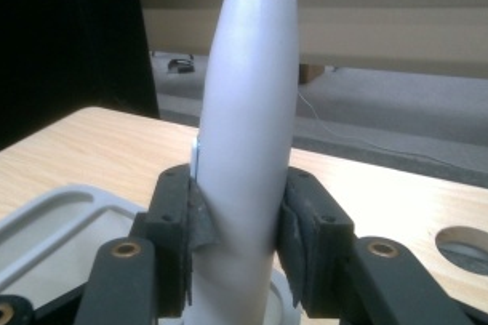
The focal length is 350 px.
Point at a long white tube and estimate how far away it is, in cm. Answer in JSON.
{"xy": [252, 74], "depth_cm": 8.5}
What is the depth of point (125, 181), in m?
0.394
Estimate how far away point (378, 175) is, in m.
0.354
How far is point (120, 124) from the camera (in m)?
0.518
